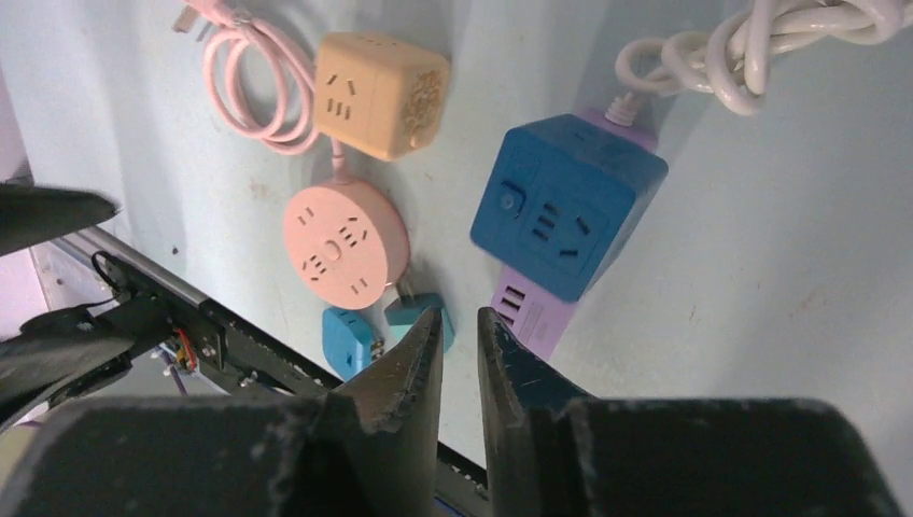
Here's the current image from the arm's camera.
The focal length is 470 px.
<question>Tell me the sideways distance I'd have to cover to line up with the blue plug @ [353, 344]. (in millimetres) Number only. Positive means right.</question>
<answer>-88</answer>
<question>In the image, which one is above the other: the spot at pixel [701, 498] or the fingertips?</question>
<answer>The fingertips.</answer>
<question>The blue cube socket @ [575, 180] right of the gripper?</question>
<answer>Yes.</answer>
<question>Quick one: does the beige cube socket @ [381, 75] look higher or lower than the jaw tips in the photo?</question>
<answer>Higher.</answer>
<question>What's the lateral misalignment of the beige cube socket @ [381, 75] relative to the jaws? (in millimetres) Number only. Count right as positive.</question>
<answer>-40</answer>
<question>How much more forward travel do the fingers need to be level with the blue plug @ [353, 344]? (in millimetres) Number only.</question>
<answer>109</answer>
